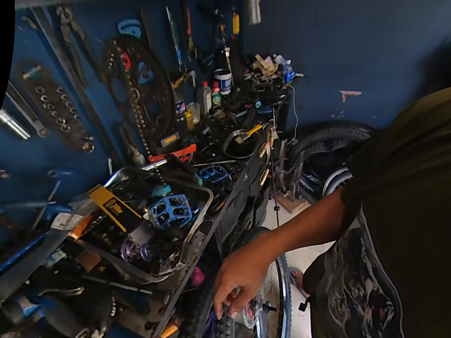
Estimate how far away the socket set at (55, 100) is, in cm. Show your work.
Endpoints: (24, 60), (88, 152)
True size: about 30.0 cm
Apparent size = sqrt((88 - 24)^2 + (152 - 60)^2) = 112 px
Focal length: about 210 px
Depth = focal length * true size / apparent size = 210 * 30.0 / 112 = 56.2 cm
